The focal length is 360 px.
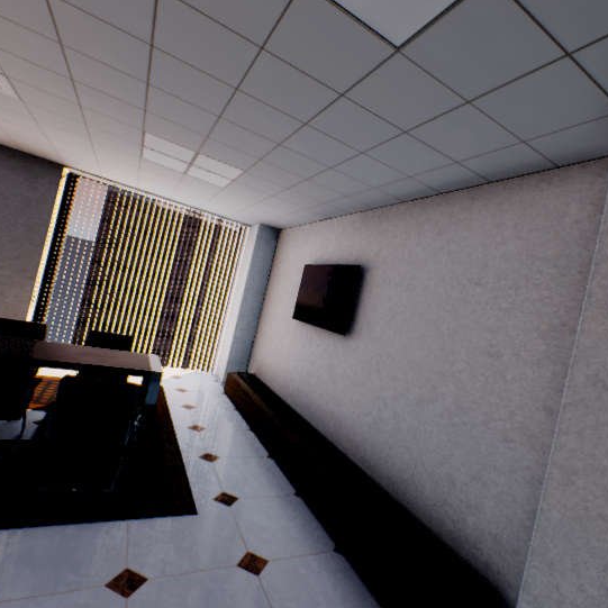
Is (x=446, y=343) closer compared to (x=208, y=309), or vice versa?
(x=446, y=343)

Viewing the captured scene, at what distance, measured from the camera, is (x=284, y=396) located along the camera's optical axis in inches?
202

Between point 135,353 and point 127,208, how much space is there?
59.8 m

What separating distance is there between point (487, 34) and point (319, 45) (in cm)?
76

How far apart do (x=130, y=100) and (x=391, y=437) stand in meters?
3.48

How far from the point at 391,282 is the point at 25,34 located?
10.6 feet

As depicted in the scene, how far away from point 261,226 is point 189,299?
2286 inches

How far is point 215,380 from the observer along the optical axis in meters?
6.83

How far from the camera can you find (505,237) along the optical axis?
8.20ft

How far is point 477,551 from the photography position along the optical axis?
7.32 feet

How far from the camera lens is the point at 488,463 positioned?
228 centimetres

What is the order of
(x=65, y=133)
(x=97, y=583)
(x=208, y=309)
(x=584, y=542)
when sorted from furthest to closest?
(x=208, y=309)
(x=65, y=133)
(x=97, y=583)
(x=584, y=542)

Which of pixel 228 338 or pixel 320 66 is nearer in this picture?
pixel 320 66

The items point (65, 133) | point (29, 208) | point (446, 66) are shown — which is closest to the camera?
point (446, 66)

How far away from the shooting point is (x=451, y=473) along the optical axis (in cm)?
251

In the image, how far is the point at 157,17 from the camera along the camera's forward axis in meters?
1.86

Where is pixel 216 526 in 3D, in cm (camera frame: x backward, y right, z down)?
(-273, -65, 166)

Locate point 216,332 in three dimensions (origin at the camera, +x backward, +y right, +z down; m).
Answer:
(-7.40, -1.75, 0.56)

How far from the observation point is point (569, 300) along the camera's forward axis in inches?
80.2

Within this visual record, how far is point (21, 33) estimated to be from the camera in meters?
2.35

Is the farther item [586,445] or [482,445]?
[482,445]

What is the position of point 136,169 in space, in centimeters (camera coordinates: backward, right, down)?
(-492, -221, -179)

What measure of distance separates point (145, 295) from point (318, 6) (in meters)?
62.6
